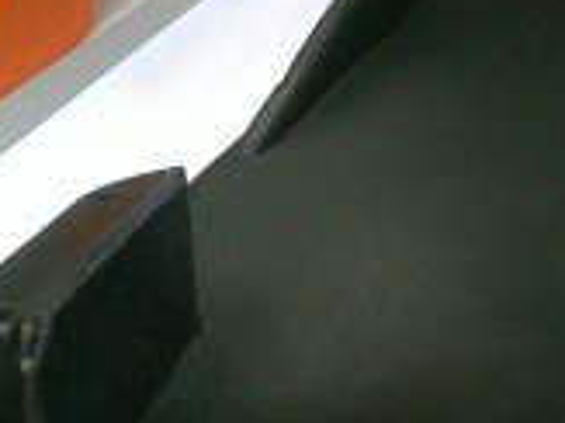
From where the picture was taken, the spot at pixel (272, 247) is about 5.8 inches away.
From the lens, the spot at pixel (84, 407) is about 2.9 inches away.
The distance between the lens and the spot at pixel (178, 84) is 8.2 inches.
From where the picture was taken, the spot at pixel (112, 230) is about 3.2 inches away.
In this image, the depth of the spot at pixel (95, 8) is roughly 8.5 inches.
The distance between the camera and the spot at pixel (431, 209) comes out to 5.8 inches.
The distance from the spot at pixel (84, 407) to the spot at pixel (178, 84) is 5.6 inches.
